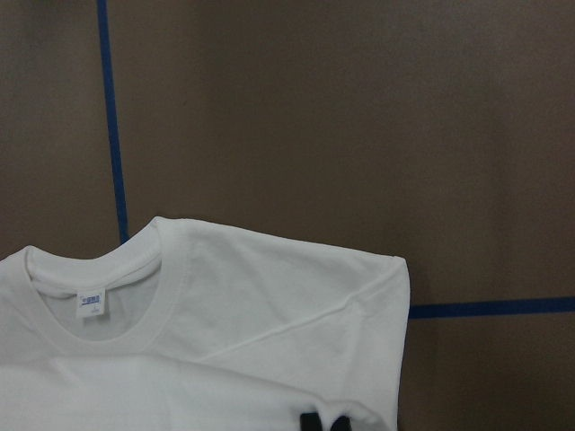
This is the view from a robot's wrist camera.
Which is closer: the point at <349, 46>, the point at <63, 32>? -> the point at <349, 46>
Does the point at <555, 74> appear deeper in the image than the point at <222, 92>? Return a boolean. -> false
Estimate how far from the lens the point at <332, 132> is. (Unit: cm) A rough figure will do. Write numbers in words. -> thirty-two centimetres
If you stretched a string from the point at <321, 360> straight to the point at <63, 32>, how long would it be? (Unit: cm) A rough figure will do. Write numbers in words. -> thirty-eight centimetres
